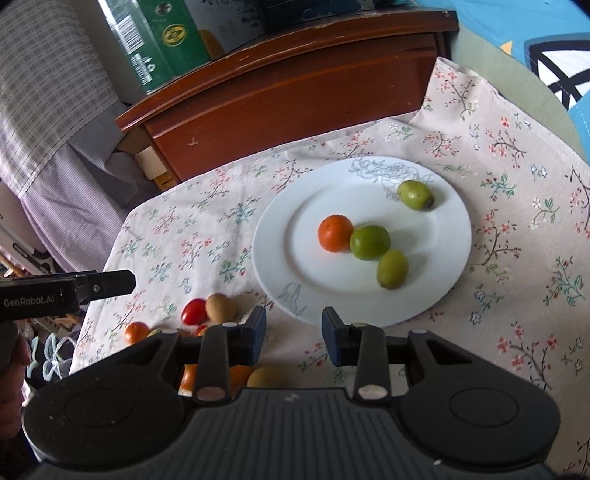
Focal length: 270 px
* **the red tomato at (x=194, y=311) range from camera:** 24.1 cm.
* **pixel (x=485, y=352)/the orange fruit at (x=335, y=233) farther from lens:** The orange fruit at (x=335, y=233).
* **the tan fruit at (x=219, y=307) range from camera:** 22.8 cm.
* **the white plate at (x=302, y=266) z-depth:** 24.5 cm.
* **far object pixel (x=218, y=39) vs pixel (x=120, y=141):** Pixel (x=120, y=141).
